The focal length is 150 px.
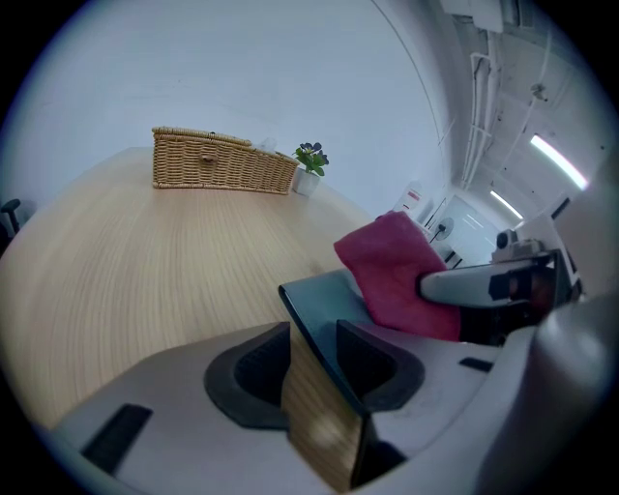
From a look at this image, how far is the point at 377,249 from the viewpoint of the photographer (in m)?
0.122

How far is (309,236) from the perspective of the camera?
0.244m

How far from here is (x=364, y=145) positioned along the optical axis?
1.015 m

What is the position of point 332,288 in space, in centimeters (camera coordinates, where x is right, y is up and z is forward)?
(2.4, -4.5, 15.5)

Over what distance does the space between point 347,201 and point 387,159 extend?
1049mm

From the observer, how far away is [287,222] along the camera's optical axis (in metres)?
0.251

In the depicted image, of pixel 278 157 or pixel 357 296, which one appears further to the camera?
pixel 278 157

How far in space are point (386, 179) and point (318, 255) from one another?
64.73 inches

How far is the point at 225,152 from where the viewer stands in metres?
0.213

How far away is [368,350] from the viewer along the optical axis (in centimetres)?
6.3

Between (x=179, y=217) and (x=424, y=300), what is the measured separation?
290 mm

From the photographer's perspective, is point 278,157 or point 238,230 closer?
point 238,230

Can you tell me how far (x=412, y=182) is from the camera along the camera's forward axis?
1690 mm

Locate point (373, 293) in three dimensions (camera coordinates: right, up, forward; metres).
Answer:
(0.061, -0.044, 0.129)

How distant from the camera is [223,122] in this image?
496 mm

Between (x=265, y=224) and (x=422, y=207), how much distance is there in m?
3.011

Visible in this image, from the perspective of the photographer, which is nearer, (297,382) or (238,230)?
(297,382)

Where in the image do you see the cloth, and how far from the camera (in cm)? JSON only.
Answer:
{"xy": [397, 276], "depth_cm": 12.2}
